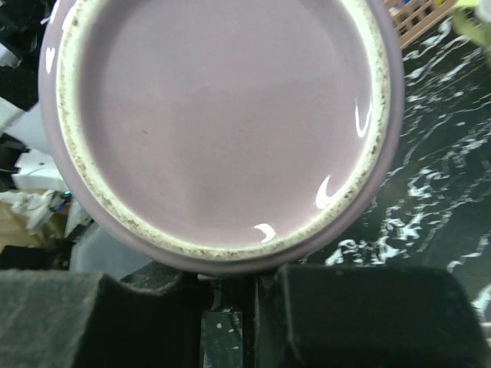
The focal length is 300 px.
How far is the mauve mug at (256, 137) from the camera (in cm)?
7.4
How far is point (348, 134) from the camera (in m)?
0.08
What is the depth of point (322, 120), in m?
0.08
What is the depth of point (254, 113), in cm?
7.9
